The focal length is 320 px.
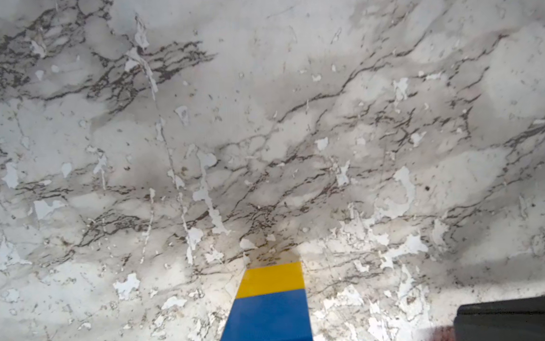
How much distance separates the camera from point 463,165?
17.0 centimetres

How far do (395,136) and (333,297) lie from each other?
8.8cm

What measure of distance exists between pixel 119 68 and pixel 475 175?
0.195m

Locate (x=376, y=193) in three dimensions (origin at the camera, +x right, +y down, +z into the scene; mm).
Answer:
(56, 13, 171)

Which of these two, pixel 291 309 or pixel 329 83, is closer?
pixel 291 309

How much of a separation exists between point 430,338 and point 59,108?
0.777 ft

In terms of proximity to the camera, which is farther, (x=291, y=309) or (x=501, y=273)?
(x=501, y=273)

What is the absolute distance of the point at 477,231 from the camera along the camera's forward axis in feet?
0.558

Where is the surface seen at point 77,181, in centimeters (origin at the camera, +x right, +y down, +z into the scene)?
(-10.7, 0.7, 17.4)

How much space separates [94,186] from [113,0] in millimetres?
89

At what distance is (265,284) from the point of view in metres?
0.145

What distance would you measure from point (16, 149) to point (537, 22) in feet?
0.909

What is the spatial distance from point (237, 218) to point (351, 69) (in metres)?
0.094

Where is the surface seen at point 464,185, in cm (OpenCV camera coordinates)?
(10.3, 0.9, 17.0)

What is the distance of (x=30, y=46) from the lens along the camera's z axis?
0.175m

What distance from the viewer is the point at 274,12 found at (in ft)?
0.565

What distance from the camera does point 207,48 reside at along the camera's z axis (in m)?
0.173

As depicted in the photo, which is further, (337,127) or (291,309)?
(337,127)

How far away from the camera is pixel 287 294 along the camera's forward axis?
0.132 meters

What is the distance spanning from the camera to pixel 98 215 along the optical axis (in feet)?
0.572

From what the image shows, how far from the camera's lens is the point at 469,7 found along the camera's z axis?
17.0cm
